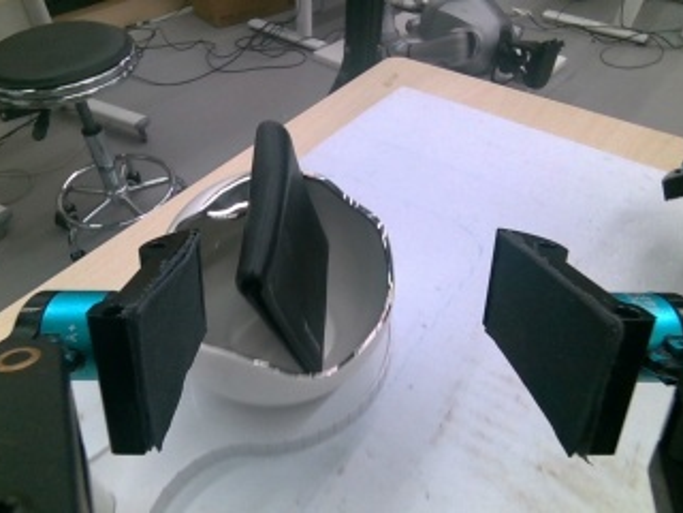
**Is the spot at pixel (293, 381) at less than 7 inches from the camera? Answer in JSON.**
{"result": false}

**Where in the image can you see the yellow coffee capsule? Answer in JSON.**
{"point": null}

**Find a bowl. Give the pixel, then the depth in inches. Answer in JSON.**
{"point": [280, 385], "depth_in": 8.8}

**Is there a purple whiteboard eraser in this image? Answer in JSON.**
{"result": false}

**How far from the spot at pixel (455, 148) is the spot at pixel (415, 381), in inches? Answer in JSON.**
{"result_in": 10.9}

